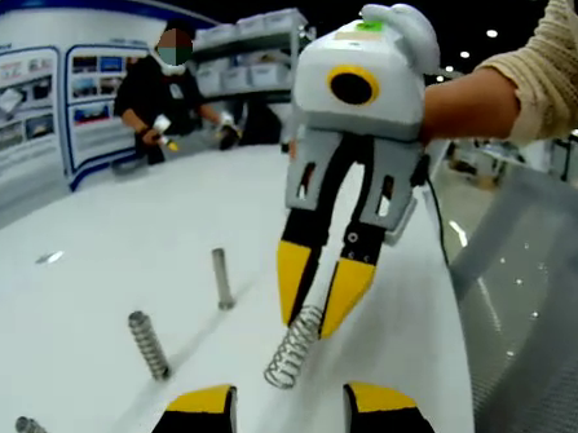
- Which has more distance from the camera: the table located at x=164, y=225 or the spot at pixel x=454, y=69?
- the spot at pixel x=454, y=69
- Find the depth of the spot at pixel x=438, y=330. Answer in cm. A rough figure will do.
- 20 cm
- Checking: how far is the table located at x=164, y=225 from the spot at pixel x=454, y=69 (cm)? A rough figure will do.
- 613 cm
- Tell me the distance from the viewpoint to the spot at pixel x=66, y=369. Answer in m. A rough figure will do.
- 0.15 m
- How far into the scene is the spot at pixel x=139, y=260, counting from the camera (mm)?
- 326 mm
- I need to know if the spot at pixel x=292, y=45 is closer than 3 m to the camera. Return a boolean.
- true
